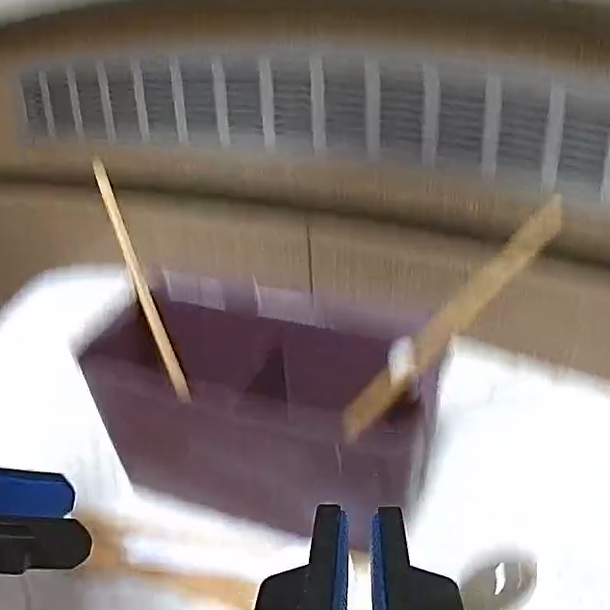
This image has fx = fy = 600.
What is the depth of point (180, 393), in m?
0.268
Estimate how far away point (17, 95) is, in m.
0.432
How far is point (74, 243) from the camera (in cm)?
52.1
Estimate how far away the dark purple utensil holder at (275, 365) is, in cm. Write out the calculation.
Actual span ~ 12.6 cm
Edge pixels: (229, 513), (279, 290)
Span in pixels = sqrt((279 - 229)**2 + (513 - 290)**2) = 229 px
Depth = focal length * actual span / span in pixels = 600 * 12.6 / 229 = 33.0 cm
